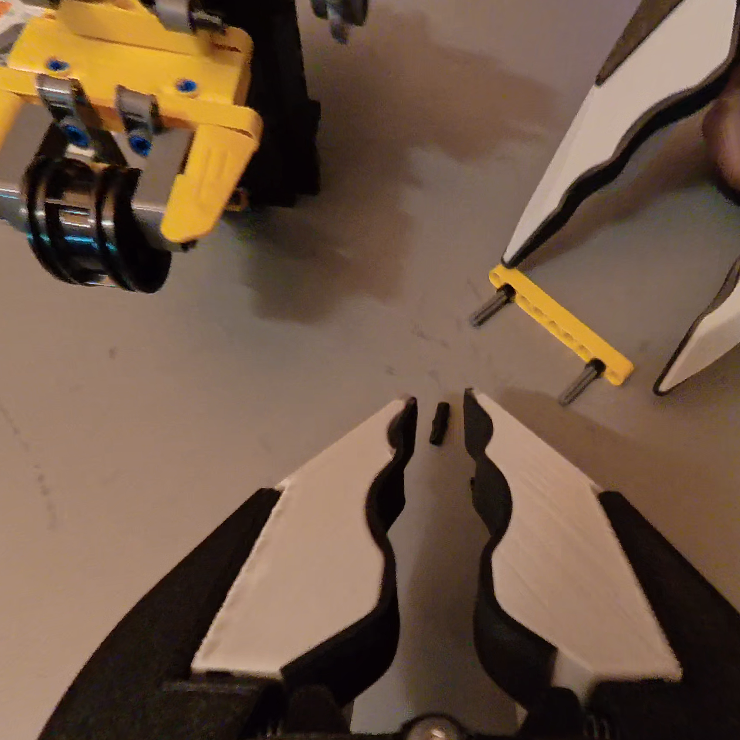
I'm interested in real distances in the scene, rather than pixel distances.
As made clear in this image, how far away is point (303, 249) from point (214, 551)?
159 millimetres

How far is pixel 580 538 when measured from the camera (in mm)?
76

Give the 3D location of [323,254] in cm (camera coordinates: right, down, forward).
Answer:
(-1.7, -4.6, 21.7)

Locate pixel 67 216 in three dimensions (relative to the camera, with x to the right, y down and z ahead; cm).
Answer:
(-6.9, -3.4, 13.1)

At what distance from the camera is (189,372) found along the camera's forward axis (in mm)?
190

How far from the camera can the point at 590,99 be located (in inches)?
6.86

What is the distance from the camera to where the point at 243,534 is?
85mm

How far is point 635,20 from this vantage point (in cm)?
16.7

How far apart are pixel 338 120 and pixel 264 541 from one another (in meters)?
0.232

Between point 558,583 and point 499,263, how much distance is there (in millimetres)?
167

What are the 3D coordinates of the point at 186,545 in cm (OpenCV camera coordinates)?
(-5.8, 5.8, 15.6)

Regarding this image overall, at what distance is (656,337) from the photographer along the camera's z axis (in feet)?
0.622

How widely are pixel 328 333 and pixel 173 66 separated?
0.288 feet

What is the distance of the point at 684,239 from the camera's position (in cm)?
21.6

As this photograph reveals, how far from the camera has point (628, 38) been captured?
168 millimetres

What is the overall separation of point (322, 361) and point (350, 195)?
3.43 inches

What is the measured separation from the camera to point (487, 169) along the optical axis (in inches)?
9.51
